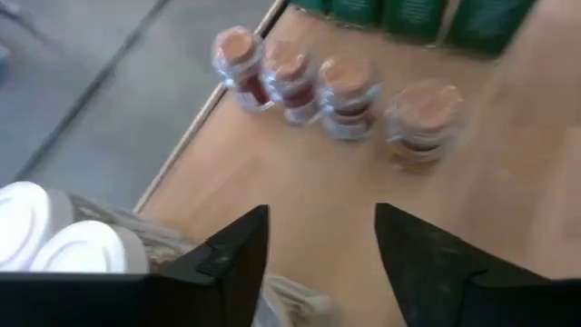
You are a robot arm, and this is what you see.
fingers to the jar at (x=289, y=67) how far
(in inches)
4 in.
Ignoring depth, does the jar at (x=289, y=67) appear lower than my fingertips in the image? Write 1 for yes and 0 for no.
0.
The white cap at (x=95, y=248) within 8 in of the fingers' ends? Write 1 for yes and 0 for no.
1
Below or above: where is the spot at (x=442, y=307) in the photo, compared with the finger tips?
Below.
